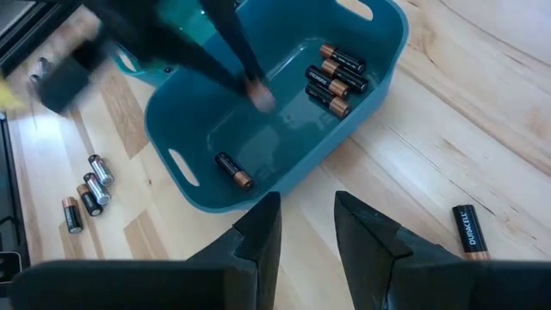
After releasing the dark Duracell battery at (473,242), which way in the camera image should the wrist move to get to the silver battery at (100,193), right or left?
left
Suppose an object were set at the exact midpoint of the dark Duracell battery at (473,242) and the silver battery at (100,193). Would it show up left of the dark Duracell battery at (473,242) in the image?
yes
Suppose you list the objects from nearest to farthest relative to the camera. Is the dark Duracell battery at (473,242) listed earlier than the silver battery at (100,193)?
yes
